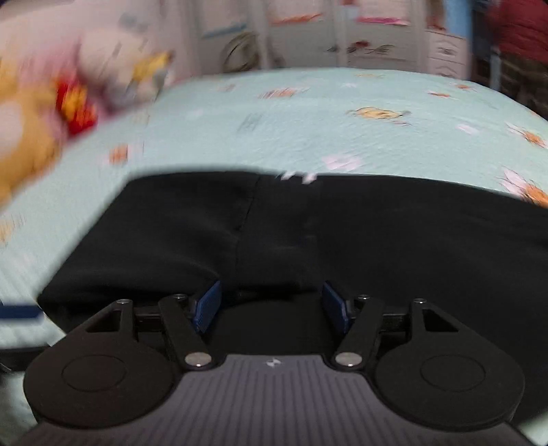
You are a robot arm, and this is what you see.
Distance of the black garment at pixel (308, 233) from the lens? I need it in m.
0.157 m, roughly.
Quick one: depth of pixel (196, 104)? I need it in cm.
The camera is 73.7 cm from pixel (196, 104).
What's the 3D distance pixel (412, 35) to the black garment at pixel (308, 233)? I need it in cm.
About 219.1 cm apart.
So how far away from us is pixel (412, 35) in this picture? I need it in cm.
The camera is 138.3 cm from pixel (412, 35).
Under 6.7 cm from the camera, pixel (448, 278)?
no
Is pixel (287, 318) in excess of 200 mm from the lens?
no
